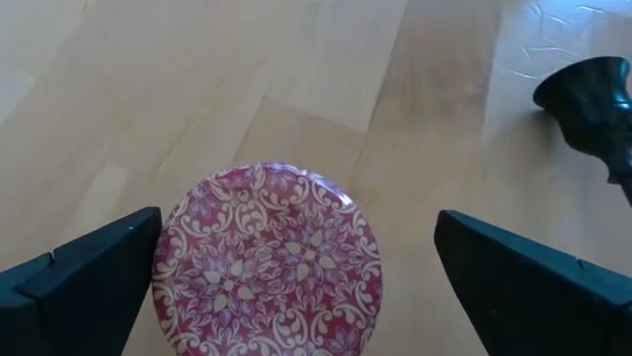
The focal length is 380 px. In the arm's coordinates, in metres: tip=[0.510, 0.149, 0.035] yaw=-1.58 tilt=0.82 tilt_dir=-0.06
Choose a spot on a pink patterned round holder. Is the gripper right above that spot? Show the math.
Pink patterned round holder: pixel (267, 279)
Going straight down, the gripper lands at: (297, 224)
Offset right in the picture ≈ -0.009 m
Offset up in the picture ≈ -0.015 m
Picture right, in the arm's axes = (cos(yaw), sin(yaw)) = (cos(-1.58), sin(-1.58)) = (-0.009, -1.000)
Picture up, in the arm's axes = (-sin(yaw), cos(yaw)) = (1.000, -0.009)
Move = offset right * picture right + offset up * picture up = -0.009 * (-0.009, -1.000) + (-0.015) * (1.000, -0.009) = (-0.015, 0.009) m
New position = tip + move = (0.510, 0.149) + (-0.015, 0.009) = (0.495, 0.158) m
Distance to move = sqrt((-0.015)^2 + 0.009^2) = 0.017 m
Lined up (within 0.02 m)? 0.017 < 0.02, so yes
